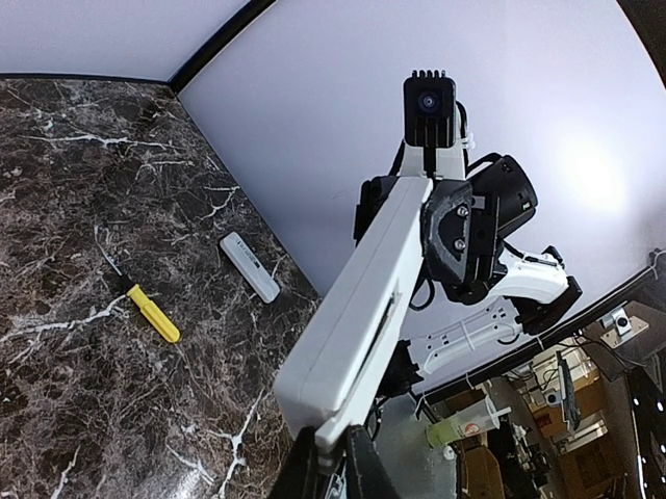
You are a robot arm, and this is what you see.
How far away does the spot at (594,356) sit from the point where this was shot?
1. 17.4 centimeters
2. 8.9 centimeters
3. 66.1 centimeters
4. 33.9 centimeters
3
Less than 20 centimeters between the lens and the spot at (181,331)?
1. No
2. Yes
1
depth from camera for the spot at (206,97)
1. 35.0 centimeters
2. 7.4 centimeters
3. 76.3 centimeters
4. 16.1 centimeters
3
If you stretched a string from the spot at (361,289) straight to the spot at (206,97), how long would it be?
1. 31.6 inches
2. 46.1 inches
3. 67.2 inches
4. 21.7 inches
1
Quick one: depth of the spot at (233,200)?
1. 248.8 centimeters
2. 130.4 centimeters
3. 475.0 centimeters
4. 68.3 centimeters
4
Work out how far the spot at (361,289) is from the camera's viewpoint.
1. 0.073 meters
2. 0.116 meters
2
